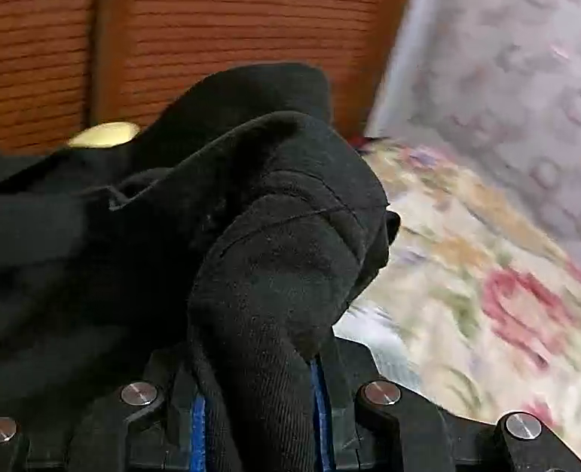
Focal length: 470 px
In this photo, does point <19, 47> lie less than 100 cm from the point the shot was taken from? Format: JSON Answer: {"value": true}
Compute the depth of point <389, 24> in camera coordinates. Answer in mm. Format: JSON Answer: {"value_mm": 1274}
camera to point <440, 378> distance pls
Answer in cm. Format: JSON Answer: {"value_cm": 76.0}
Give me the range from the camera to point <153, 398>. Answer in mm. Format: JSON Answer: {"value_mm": 83}
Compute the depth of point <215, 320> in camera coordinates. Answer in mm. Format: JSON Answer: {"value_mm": 100}
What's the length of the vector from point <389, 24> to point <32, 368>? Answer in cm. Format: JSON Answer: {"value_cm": 136.9}
